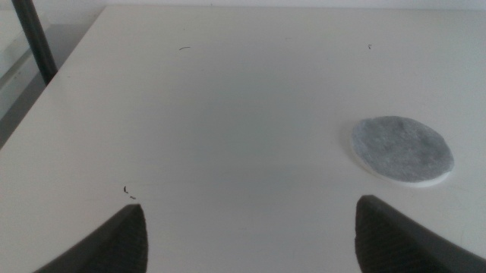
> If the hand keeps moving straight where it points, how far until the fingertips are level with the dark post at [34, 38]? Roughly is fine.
around 30 centimeters
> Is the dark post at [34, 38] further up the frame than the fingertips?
yes
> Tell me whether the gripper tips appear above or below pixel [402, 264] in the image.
above
